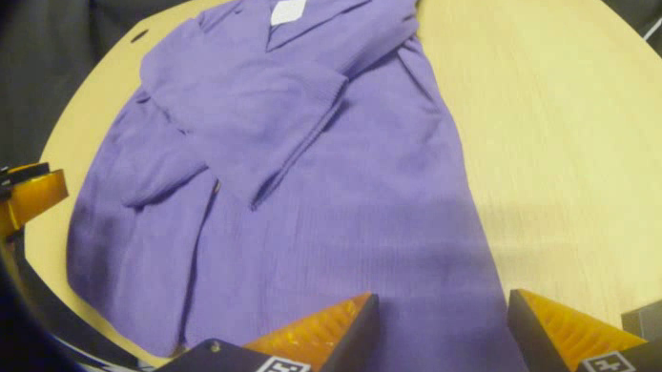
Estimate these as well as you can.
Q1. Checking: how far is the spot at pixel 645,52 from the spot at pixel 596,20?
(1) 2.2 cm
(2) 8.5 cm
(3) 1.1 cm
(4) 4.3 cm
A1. (2)

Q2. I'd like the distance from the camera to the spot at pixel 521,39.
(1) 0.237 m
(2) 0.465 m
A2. (1)

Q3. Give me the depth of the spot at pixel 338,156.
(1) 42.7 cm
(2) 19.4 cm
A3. (2)

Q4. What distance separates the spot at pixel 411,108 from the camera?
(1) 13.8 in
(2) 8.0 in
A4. (2)

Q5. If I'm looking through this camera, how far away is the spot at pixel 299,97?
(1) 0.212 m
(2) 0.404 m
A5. (1)

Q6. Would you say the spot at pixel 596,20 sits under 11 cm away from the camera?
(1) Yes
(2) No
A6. (2)

